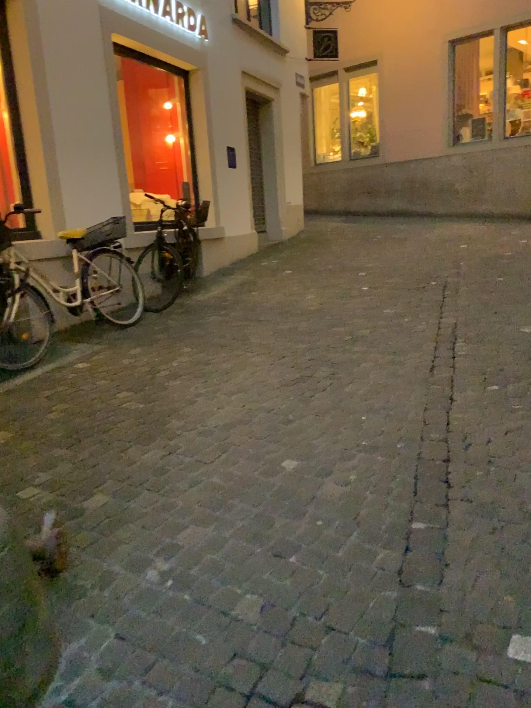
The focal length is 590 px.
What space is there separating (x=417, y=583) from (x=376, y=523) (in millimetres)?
357

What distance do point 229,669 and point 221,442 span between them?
1.40 meters

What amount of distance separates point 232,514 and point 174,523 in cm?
23

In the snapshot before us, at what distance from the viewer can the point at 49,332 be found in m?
4.78

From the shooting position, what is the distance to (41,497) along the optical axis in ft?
8.30

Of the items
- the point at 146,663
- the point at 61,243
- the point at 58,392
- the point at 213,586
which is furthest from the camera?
the point at 61,243

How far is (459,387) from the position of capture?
3471 millimetres

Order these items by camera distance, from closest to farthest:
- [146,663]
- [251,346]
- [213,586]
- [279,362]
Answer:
1. [146,663]
2. [213,586]
3. [279,362]
4. [251,346]

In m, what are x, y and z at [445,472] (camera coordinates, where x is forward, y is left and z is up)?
(2.59, -0.80, -0.56)

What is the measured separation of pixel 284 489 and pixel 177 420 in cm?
95

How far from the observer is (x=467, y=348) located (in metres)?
4.13

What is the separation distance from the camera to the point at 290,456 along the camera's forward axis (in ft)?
9.24

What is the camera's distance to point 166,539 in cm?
224

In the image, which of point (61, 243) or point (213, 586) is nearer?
point (213, 586)

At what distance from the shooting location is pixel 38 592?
169 cm

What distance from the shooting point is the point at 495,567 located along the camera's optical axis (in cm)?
198

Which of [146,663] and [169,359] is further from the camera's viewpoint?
[169,359]

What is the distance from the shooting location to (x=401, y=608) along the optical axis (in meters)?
1.85

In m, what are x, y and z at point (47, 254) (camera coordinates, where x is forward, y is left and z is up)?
(4.68, 1.73, 0.73)

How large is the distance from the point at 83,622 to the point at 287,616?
0.65 metres

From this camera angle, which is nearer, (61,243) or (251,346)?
(251,346)

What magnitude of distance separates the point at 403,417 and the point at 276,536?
3.96ft

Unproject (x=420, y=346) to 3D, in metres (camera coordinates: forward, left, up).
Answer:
(4.26, -1.13, 0.00)
